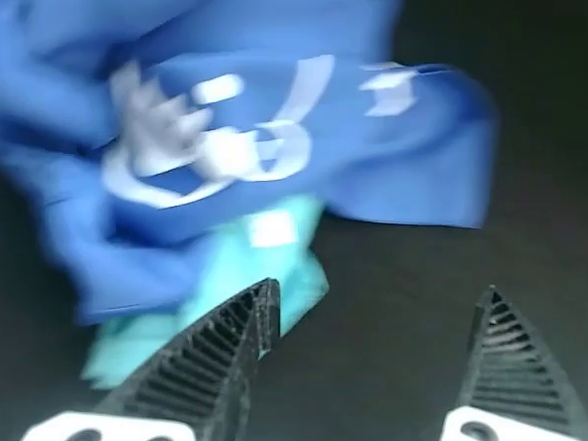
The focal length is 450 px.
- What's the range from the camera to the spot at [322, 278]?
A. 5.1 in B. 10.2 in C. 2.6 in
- B.
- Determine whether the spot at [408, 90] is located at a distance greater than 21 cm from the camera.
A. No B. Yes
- B.
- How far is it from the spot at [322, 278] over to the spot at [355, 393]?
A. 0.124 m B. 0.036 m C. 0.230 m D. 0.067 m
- D.
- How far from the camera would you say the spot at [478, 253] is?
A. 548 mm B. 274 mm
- B.
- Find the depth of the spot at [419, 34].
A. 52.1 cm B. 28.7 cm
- B.
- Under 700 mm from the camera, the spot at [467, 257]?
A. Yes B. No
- A.
